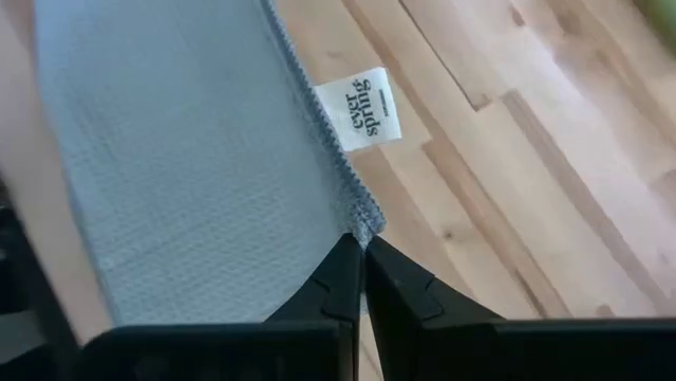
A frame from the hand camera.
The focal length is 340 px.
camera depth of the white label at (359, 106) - 29.0 cm
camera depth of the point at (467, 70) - 29.7 cm
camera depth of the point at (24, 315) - 26.2 cm
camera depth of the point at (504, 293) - 27.2 cm
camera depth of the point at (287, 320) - 5.7 cm
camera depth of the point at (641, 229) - 28.1 cm
